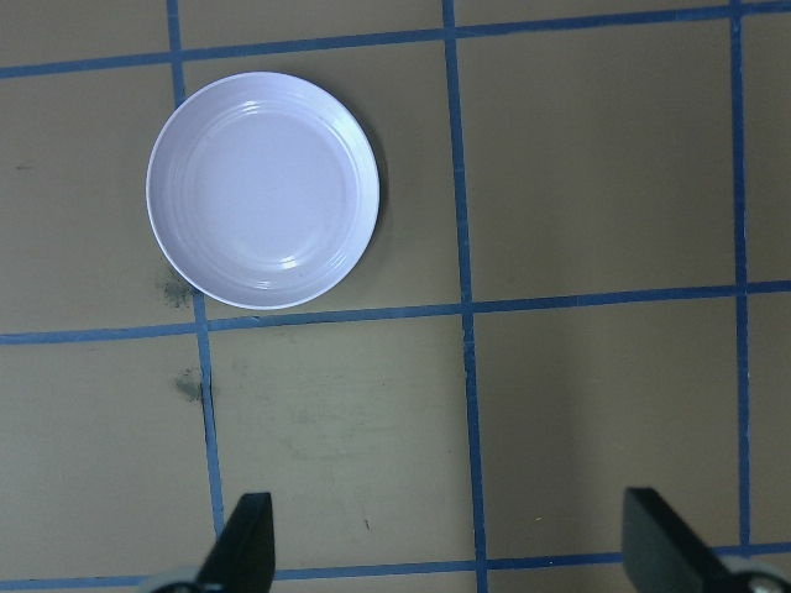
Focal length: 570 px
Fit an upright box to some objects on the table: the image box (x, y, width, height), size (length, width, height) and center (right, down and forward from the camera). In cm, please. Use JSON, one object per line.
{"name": "white plate", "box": [146, 72, 233, 237], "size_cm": [19.4, 19.0, 2.3], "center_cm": [-11.3, -9.0, 49.7]}

